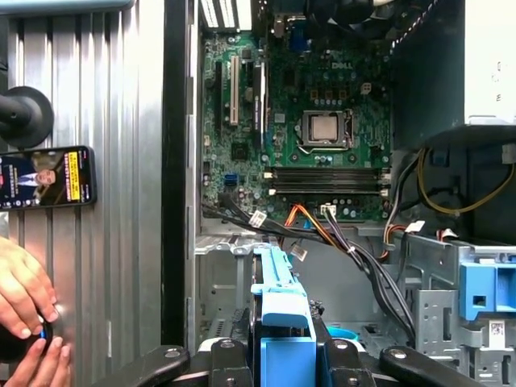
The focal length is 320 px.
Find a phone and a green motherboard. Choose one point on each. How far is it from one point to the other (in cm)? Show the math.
Phone: pixel (38, 177), depth ≈ 42.2 cm
Green motherboard: pixel (319, 108), depth ≈ 41.4 cm
Difference across the image ≈ 38.5 cm
Depth difference = 42.2 − 41.4 = 0.8 cm
Distance = √(difference across the image² + depth difference²) = √(38.5² + 0.8²) = 38.5 cm
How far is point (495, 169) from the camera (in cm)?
36.9
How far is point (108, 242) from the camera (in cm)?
43.4
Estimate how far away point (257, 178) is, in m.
0.415
